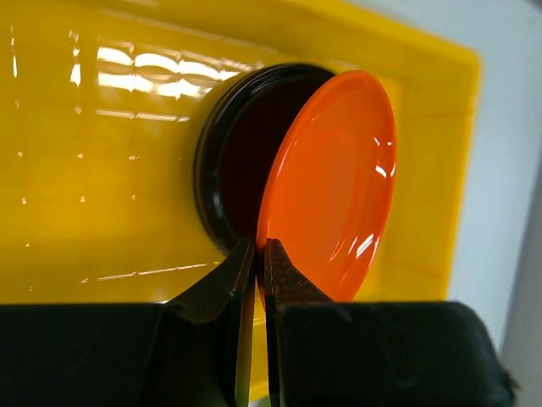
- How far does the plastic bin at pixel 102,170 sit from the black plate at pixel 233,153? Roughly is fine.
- 75 mm or so.
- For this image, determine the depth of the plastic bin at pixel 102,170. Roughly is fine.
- The camera is 187 mm from the plastic bin at pixel 102,170.
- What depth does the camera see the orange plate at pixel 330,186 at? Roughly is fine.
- About 201 mm.
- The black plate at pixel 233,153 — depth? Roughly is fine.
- 194 mm.
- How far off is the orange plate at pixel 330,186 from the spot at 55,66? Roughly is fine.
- Around 160 mm, point to point.
